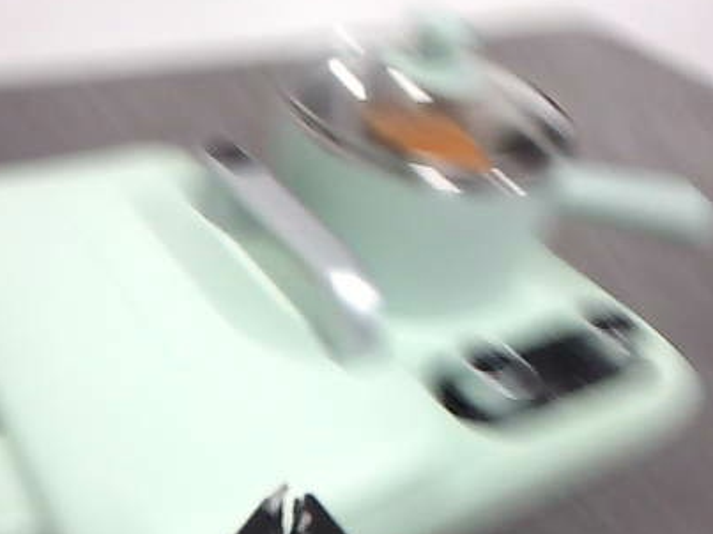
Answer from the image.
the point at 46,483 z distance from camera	27cm
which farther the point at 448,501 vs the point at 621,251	the point at 621,251
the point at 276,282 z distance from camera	37cm
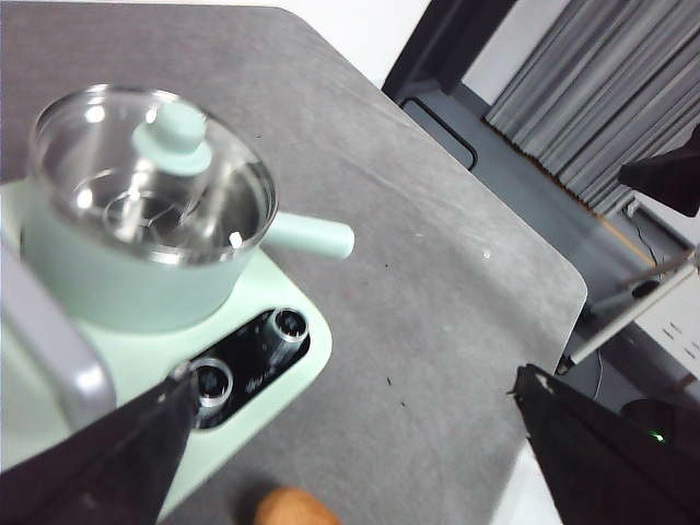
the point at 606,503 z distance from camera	9cm
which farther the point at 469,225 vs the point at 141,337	the point at 469,225
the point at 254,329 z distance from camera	40cm
